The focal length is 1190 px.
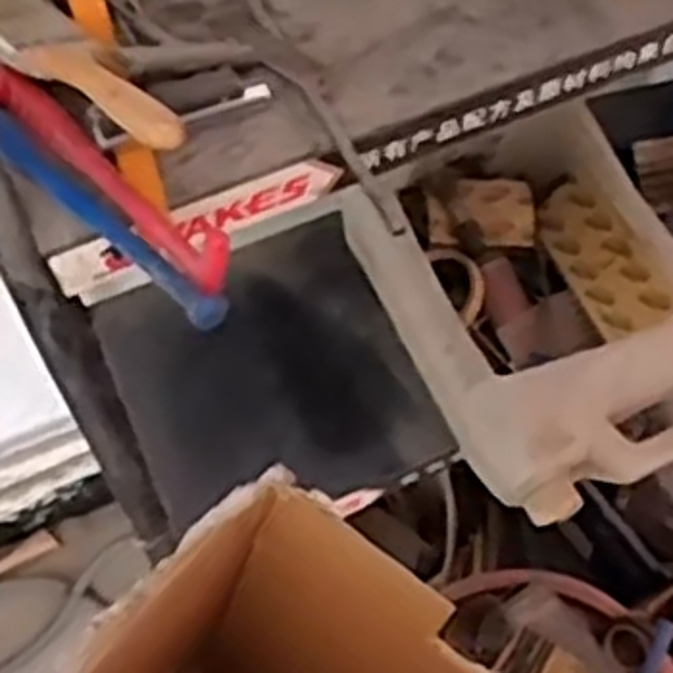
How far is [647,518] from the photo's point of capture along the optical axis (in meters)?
1.22

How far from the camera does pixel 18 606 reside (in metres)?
1.43

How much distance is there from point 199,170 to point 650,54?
0.28 meters

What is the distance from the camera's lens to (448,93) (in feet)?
2.23

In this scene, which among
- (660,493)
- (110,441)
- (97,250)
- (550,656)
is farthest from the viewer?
(660,493)

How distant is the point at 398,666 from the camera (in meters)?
0.51

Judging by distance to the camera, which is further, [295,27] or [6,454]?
[6,454]

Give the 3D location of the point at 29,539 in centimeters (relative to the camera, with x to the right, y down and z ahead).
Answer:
(-35.8, 23.8, 143.2)

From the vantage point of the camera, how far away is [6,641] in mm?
1446

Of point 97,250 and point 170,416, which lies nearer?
point 97,250

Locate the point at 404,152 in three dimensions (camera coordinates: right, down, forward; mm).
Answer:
(40, -107, 687)

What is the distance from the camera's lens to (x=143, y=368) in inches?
39.50

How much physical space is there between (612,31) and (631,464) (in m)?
0.33

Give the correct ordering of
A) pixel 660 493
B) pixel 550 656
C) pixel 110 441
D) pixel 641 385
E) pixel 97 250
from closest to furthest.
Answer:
pixel 97 250, pixel 110 441, pixel 641 385, pixel 550 656, pixel 660 493

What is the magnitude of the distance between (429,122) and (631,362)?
0.28 m

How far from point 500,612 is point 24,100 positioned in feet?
1.90

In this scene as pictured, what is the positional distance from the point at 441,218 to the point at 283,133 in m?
0.36

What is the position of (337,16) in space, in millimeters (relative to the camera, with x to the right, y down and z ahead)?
(1, -189, 701)

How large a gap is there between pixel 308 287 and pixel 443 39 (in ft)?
1.28

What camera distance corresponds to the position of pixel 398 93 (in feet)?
2.22

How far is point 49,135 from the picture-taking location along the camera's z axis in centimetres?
65.9

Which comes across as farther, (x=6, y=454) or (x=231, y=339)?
(x=6, y=454)

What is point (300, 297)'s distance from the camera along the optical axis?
40.85 inches
